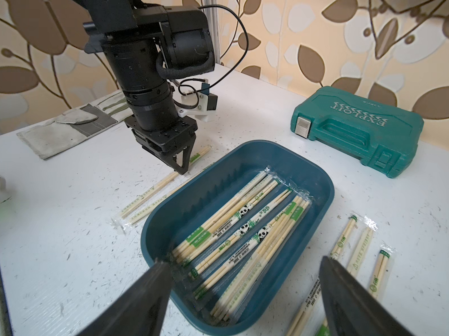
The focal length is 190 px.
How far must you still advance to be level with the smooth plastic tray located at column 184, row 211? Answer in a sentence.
Ignoring sideways offset, the smooth plastic tray located at column 184, row 211 is ahead of the fingertips along the gripper's pointing direction by 160 millimetres.
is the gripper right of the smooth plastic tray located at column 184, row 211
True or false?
true
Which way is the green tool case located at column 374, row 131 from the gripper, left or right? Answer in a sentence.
Relative to the end effector, the green tool case located at column 374, row 131 falls on the right.
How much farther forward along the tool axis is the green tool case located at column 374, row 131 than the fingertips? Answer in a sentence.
The approach-axis offset between the TCP and the green tool case located at column 374, row 131 is 321 millimetres.
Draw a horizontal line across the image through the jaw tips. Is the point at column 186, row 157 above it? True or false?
True.
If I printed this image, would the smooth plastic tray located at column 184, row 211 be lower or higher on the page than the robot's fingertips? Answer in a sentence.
The smooth plastic tray located at column 184, row 211 is higher in the image.
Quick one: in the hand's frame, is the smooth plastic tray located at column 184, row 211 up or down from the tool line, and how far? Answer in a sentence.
The up/down move of the end effector in its own frame that lines it up with the smooth plastic tray located at column 184, row 211 is 92 millimetres down.
